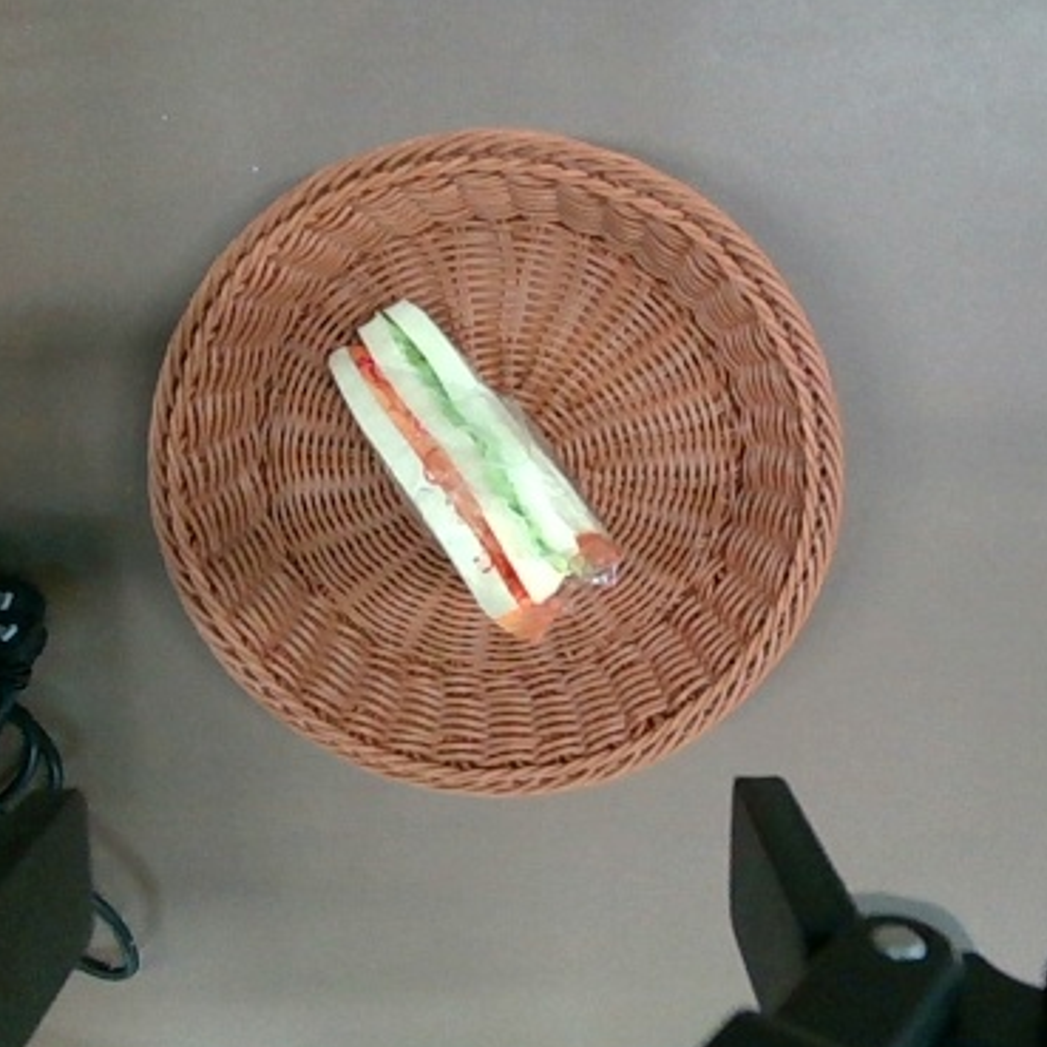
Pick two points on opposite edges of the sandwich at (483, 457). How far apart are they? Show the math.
Real size ≈ 5.1 cm
Endpoints: (417, 506), (525, 427)
Apparent size = √((525 − 417)² + (506 − 427)²) = 134 px
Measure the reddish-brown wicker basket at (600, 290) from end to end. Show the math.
Real size ≈ 29.1 cm
Endpoints: (151, 462), (841, 462)
Apparent size = 841 − 151 = 690 px
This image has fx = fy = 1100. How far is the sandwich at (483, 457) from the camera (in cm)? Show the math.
Distance from the camera = focal length × real size ÷ apparent size = 1100 × 5.1 ÷ 134 = 41.9 cm
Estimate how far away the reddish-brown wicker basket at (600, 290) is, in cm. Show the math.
Distance from the camera = focal length × real size ÷ apparent size = 1100 × 29.1 ÷ 690 = 46.4 cm
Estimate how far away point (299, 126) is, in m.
0.482
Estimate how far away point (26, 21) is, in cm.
47.1
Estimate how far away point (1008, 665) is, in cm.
54.7
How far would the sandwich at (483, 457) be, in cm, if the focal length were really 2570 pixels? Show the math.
Distance from the camera = focal length × real size ÷ apparent size = 2570 × 5.1 ÷ 134 = 97.8 cm
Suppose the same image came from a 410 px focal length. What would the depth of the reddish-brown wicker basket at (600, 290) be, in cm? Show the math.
Distance from the camera = focal length × real size ÷ apparent size = 410 × 29.1 ÷ 690 = 17.3 cm
